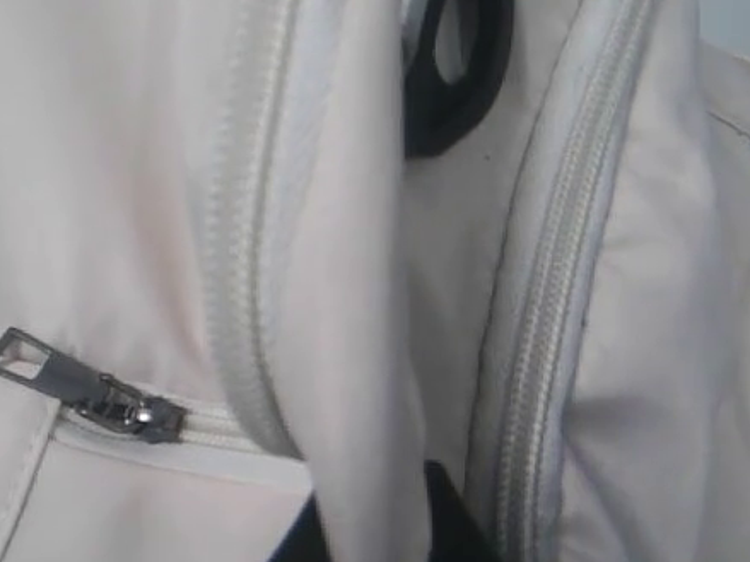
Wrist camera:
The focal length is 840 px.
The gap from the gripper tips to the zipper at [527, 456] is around 2.5cm.
